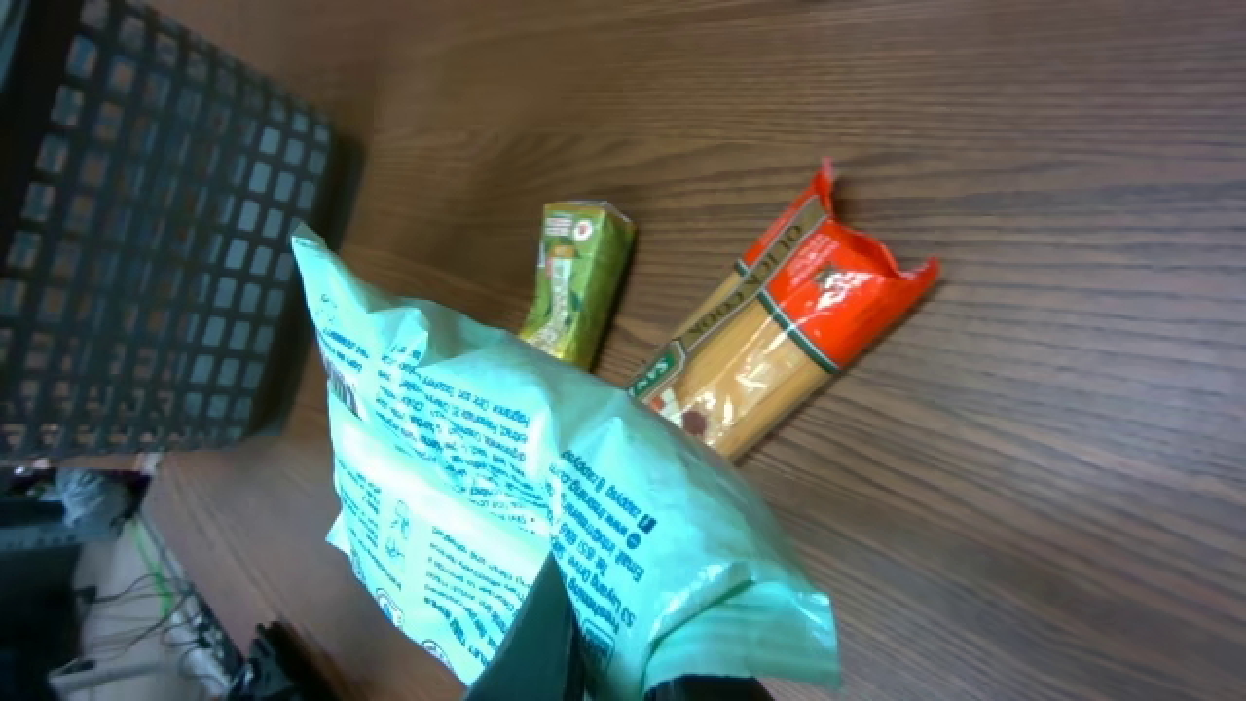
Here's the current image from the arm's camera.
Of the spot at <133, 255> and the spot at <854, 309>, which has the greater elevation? spot at <133, 255>
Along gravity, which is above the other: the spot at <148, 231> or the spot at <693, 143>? spot at <148, 231>
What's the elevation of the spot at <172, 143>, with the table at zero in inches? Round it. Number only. 7
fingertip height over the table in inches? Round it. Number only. 10
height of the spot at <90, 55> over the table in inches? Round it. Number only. 9
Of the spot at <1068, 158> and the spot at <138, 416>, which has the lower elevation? spot at <1068, 158>
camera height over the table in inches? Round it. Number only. 13
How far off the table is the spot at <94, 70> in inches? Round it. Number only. 9
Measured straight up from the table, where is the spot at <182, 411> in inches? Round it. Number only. 4
